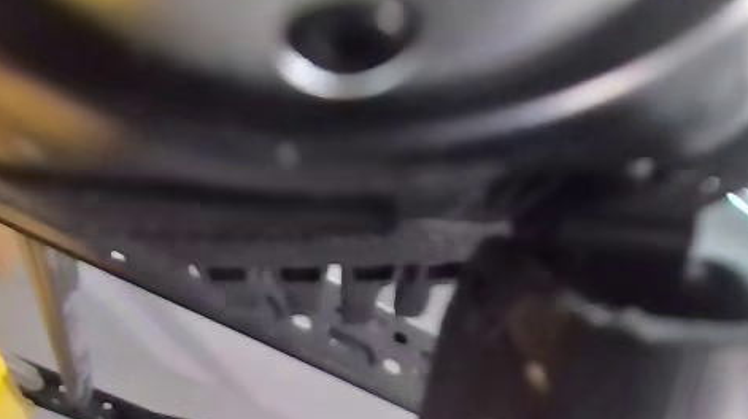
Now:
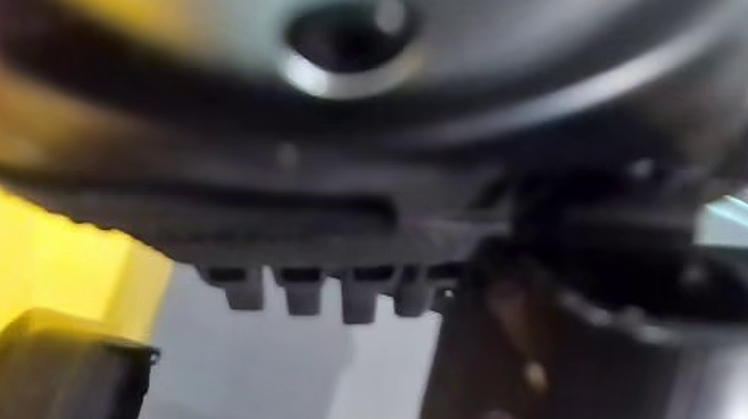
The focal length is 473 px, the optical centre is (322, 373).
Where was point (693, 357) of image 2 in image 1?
on the gripper
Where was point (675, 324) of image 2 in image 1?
on the gripper
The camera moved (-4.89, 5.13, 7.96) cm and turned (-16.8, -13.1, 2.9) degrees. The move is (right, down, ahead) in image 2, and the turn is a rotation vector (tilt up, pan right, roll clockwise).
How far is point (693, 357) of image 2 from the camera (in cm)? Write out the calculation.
Match in image 1: it moves with the camera, so can't triangulate
Estimated depth ≈ 4.2 cm
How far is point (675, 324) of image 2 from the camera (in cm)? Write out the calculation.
Match in image 1: it moves with the camera, so can't triangulate
Estimated depth ≈ 4.3 cm
